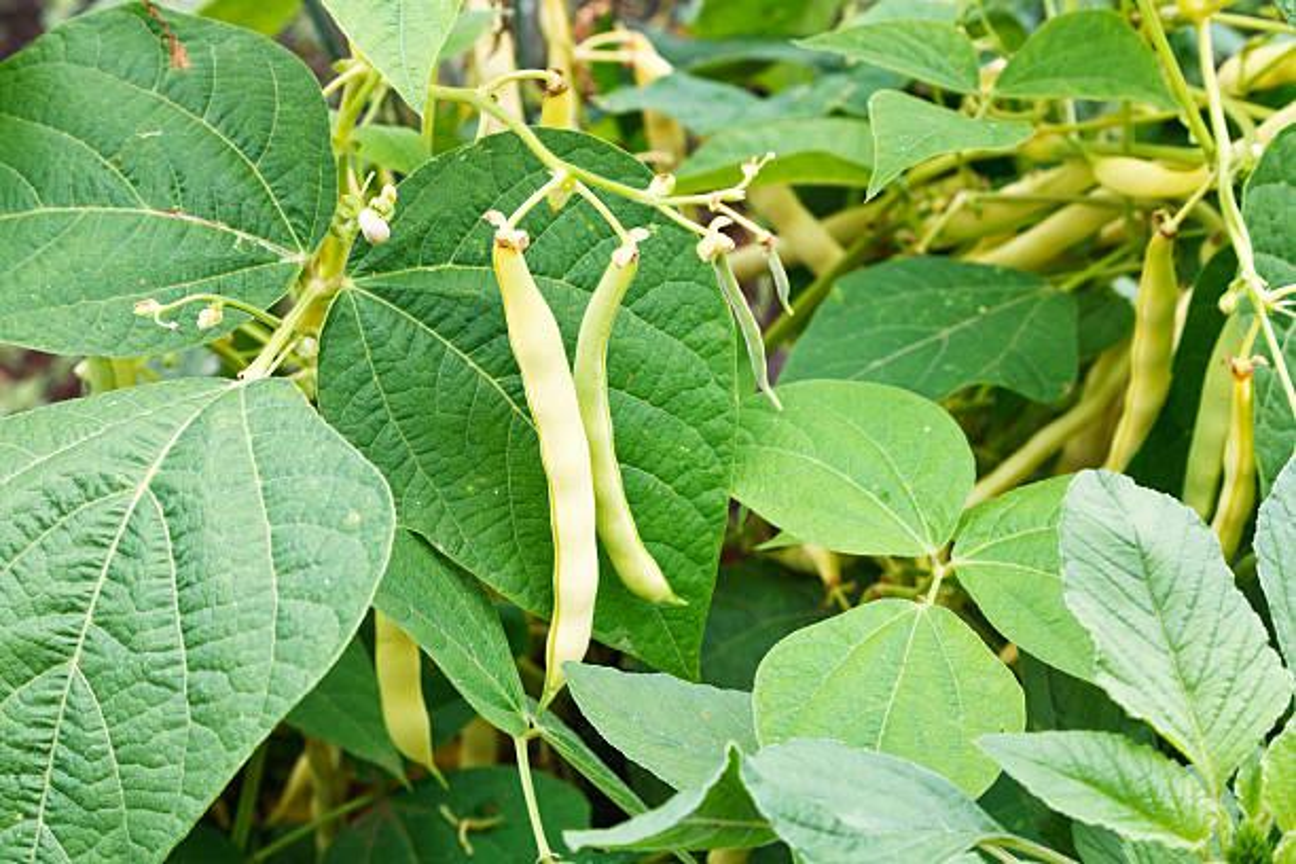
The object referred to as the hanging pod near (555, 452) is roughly 0.111 m long.
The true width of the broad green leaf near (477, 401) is 0.098 m.
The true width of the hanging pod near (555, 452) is 0.010 m.
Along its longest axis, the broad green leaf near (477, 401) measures 0.145 m.
